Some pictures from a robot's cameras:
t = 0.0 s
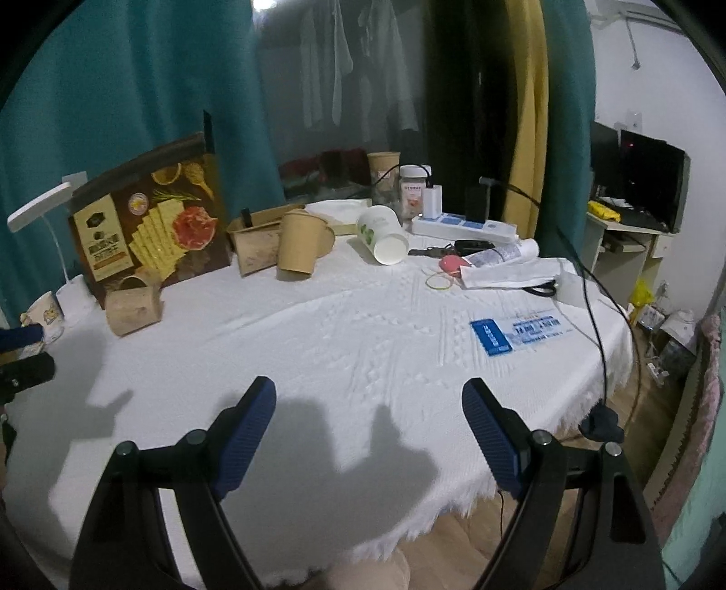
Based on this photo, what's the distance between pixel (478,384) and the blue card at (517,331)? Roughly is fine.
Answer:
8 in
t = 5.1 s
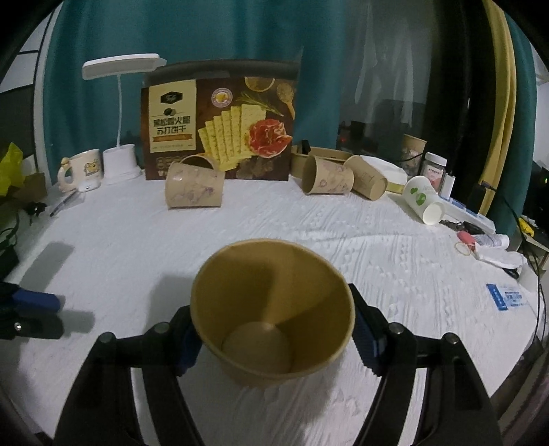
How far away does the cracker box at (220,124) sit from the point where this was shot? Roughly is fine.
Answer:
14 in
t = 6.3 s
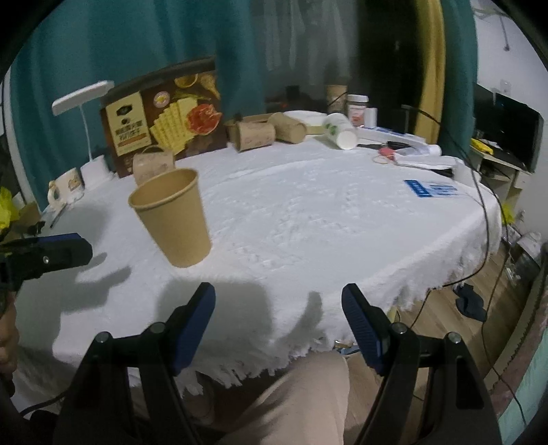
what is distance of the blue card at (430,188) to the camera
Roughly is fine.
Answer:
11 in
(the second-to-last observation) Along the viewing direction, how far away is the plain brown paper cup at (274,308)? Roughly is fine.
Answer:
5 in
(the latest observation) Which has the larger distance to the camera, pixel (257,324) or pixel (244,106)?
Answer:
Pixel (244,106)
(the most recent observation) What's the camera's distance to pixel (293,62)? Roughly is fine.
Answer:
31 in
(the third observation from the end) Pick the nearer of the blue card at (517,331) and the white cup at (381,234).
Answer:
The blue card
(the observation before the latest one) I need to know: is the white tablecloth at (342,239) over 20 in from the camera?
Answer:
Nope
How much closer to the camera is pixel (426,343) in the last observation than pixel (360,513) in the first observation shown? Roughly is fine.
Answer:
3 in
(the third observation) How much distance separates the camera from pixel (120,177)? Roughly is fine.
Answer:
18 in
